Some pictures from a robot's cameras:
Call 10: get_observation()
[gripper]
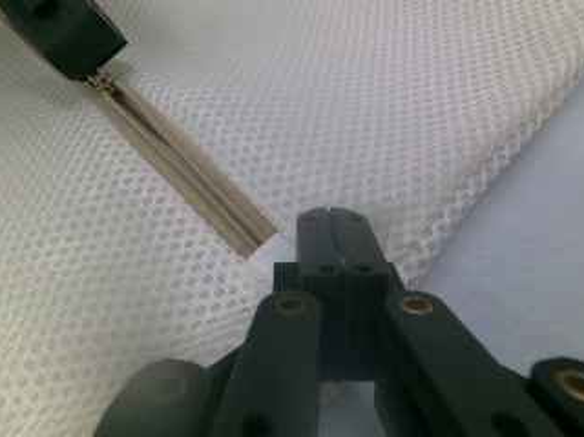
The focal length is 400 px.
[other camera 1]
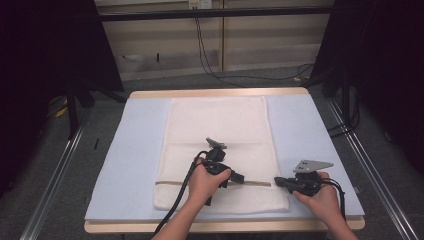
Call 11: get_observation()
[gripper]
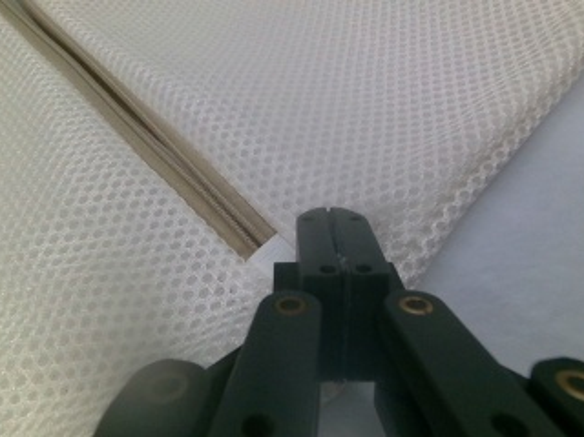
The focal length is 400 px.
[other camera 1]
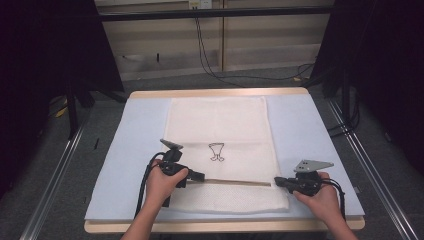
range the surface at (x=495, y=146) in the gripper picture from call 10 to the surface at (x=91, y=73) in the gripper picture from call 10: 13.7 cm
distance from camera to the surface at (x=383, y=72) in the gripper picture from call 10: 13.5 cm
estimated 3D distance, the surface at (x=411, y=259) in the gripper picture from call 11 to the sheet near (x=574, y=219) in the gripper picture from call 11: 6.2 cm
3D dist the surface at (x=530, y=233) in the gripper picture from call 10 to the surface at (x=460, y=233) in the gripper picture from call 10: 2.2 cm
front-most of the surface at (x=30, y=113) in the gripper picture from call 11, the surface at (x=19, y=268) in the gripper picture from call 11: The surface at (x=19, y=268) in the gripper picture from call 11
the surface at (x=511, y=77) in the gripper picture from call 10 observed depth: 12.1 cm
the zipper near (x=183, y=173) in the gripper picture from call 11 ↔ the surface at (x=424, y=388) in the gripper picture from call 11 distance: 8.6 cm
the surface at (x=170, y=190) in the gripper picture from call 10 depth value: 10.4 cm
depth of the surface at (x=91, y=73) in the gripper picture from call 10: 14.4 cm
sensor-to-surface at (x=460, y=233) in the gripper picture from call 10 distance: 10.9 cm
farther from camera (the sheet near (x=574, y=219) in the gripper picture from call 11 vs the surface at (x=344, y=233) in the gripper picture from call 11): The sheet near (x=574, y=219) in the gripper picture from call 11
